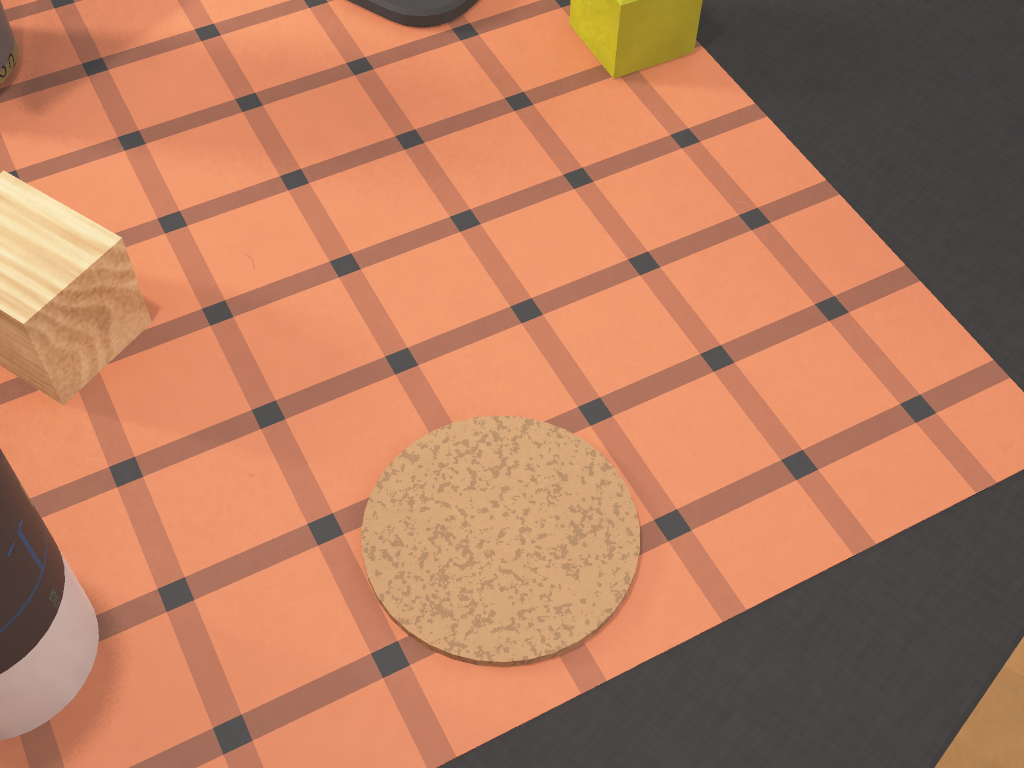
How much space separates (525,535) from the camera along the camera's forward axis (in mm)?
423

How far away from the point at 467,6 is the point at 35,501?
303 mm

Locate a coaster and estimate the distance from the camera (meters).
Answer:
(500, 541), 0.421 meters

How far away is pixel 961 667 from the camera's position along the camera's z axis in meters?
0.40

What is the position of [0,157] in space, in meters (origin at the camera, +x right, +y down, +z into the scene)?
(-0.217, -0.096, 0.530)

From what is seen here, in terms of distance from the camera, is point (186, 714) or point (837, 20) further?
point (837, 20)

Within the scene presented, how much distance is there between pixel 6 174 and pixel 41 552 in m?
0.17

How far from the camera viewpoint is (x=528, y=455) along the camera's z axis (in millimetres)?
442

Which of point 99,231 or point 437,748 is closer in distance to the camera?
point 437,748

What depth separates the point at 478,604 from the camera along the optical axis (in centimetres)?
40.8

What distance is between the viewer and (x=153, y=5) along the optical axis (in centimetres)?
59.0

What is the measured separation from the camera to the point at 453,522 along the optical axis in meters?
0.42

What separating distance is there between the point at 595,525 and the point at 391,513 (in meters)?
0.07

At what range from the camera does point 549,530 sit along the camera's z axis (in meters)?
0.42

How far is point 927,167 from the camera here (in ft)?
1.76

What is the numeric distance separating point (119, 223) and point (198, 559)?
0.16 meters

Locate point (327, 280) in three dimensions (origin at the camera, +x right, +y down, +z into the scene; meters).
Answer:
(-0.073, -0.041, 0.493)

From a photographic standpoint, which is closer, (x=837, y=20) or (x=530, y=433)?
(x=530, y=433)
